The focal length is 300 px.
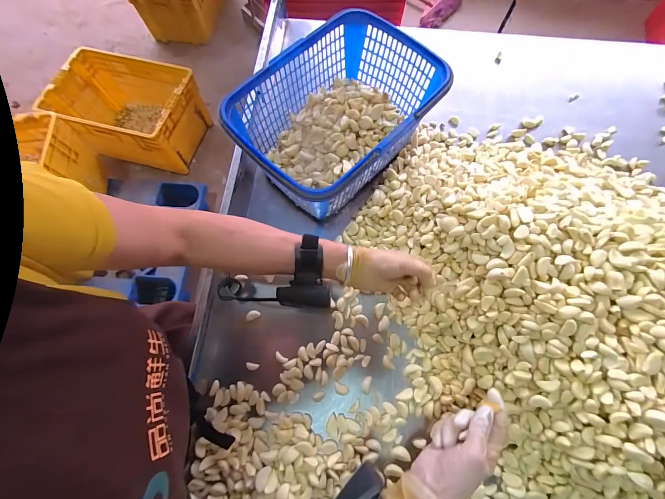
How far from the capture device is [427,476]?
34.0 centimetres

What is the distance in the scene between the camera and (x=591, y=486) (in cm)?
40.2

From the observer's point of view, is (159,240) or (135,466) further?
(159,240)

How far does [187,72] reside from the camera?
1.396 meters

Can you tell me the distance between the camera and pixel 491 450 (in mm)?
358

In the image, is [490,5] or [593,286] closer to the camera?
[593,286]

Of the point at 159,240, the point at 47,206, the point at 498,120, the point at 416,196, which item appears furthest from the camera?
the point at 498,120

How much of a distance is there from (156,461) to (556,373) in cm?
48.3

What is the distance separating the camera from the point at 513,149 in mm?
591

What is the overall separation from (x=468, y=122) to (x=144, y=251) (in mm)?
653

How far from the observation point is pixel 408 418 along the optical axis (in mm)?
464

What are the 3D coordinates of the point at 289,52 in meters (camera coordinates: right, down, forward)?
(-0.070, -0.321, 0.483)

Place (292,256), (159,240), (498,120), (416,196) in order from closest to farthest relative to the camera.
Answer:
(159,240) < (292,256) < (416,196) < (498,120)

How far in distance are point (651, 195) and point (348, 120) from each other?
57.9 cm

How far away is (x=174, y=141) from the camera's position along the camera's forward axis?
4.605 ft

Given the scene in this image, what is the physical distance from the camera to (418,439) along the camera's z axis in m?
0.454

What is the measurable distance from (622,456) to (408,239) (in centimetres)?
38.8

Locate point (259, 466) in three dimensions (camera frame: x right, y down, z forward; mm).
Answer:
(-105, 313, 429)

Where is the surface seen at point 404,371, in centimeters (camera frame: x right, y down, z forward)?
(11.6, 19.5, 47.7)

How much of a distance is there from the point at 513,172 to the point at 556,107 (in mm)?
262

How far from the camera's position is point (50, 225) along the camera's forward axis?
217 millimetres

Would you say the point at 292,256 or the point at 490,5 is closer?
the point at 292,256

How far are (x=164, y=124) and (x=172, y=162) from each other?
0.214m
